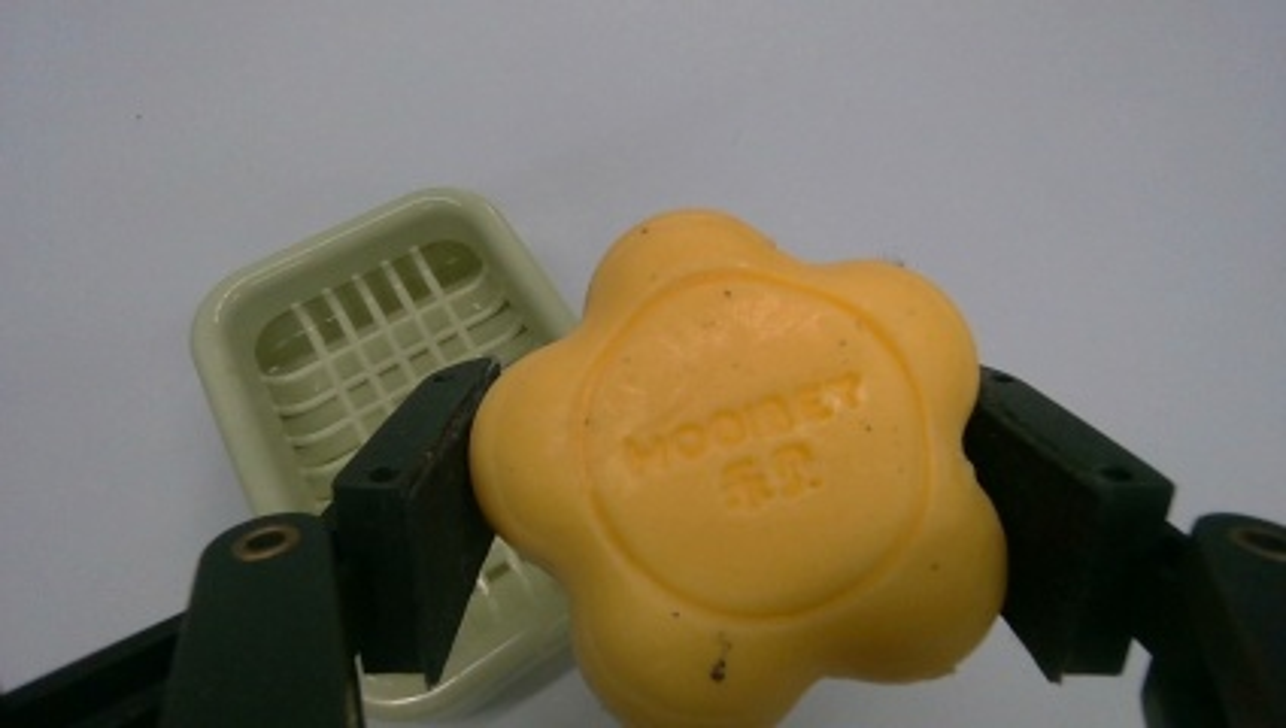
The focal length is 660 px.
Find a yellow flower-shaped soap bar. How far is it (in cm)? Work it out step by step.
Position in the image: (720, 465)
Edge pixels: (480, 503), (960, 434)
Span in pixels = sqrt((960 - 480)**2 + (503 - 434)**2) = 485 px
Physical span ~ 5.4 cm
Depth = focal length * physical span / span in pixels = 660 * 5.4 / 485 = 7.3 cm
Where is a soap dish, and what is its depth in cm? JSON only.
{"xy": [414, 292], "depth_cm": 18.9}
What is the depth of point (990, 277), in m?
0.218
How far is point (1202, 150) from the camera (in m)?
0.247
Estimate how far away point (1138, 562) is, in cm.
6.6
